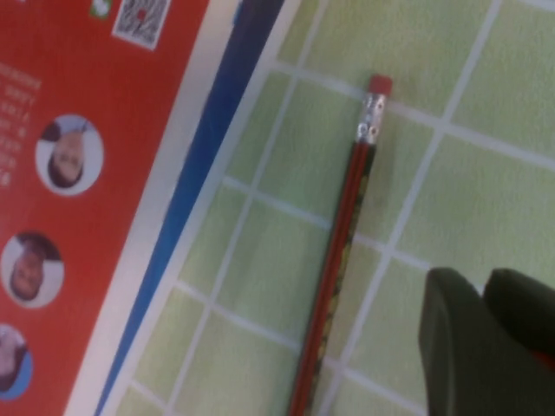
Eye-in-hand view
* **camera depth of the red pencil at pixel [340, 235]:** 16.3 centimetres
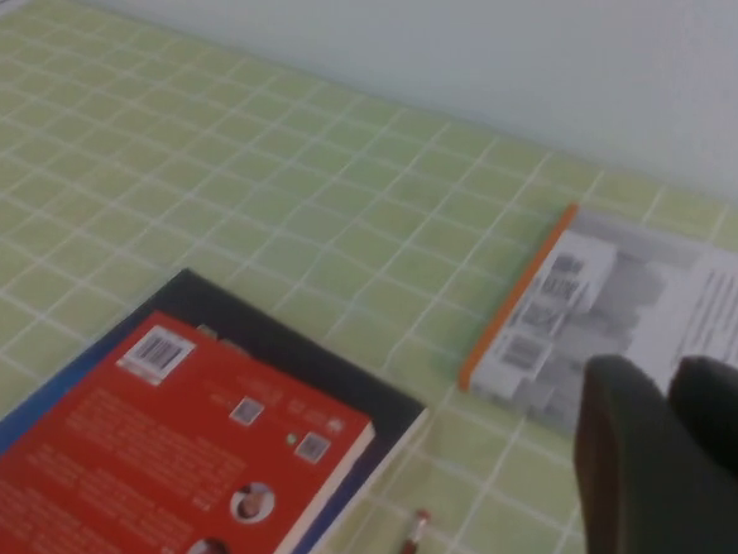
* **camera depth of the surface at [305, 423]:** 44.0 centimetres
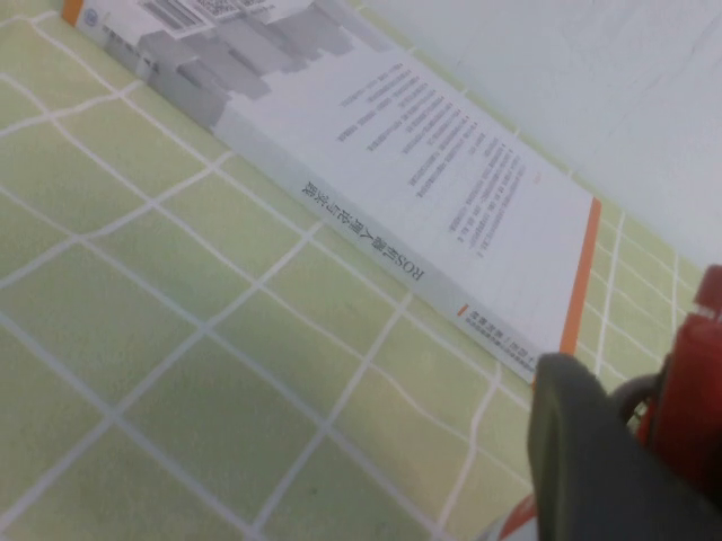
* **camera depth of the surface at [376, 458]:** 21.6 centimetres
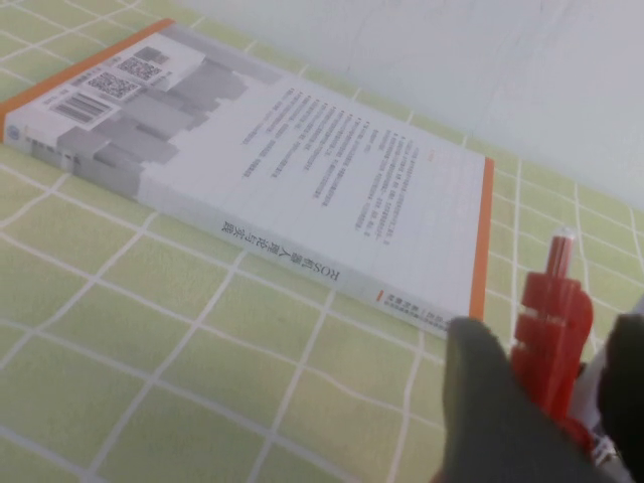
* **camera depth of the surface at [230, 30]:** 51.2 centimetres
